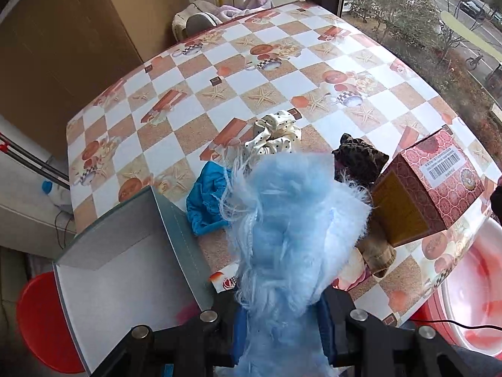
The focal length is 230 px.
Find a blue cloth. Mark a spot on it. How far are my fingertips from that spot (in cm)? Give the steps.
Where the fingertips would meet: at (281, 274), depth ≈ 13.1 cm
Blue cloth: at (205, 195), depth ≈ 27.4 cm
Forward = object depth − fingertip depth = 27.4 − 13.1 = 14.3 cm
Right of the fingertips ≈ -9.4 cm
Down from the fingertips ≈ -5.7 cm
Straight-line distance = √(forward² + right² + down²) = √(14.3² + (-9.4)² + (-5.7)²) = 18.0 cm
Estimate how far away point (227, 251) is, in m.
0.30
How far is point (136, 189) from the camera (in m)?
0.33
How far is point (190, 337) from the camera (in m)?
0.06
